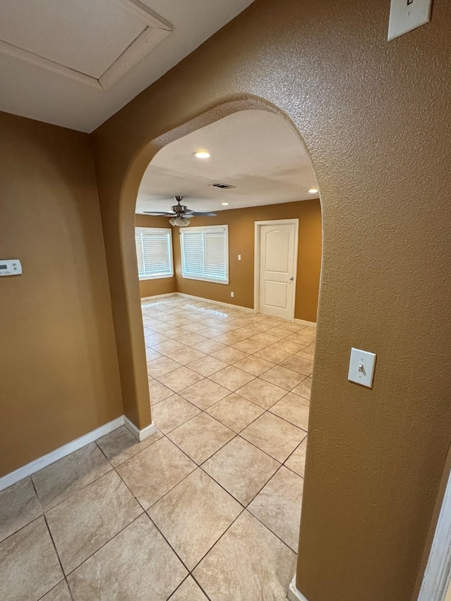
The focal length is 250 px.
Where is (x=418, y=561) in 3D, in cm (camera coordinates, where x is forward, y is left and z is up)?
(74, -58, -79)

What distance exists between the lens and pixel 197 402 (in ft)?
8.25

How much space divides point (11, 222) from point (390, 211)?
192 cm

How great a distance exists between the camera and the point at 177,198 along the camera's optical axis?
398 centimetres

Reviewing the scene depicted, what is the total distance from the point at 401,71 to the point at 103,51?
1.11 metres

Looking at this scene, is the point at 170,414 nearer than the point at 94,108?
No

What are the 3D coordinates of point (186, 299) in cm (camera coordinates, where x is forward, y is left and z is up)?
(696, 111, 3)

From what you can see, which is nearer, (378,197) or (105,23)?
(378,197)

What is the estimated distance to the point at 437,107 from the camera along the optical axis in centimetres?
54

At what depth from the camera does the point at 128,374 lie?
199cm

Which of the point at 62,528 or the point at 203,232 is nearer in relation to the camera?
the point at 62,528

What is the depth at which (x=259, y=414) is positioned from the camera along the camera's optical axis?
234 cm

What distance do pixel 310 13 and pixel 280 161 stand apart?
5.25 feet

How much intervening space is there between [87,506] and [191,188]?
3.43 m

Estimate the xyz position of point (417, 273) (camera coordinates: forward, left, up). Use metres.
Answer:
(0.62, -0.48, 0.07)

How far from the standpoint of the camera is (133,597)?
3.65 feet

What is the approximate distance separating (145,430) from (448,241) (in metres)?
2.24

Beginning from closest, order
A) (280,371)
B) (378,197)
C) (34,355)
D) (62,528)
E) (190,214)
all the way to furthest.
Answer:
(378,197), (62,528), (34,355), (280,371), (190,214)

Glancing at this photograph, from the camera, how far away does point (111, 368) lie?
2.04 metres

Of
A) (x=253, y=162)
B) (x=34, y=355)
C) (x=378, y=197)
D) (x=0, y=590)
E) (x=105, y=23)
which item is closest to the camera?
(x=378, y=197)

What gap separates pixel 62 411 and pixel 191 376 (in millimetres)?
1441

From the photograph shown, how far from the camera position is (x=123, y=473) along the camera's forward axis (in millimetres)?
1726

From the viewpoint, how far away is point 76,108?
1.38 meters
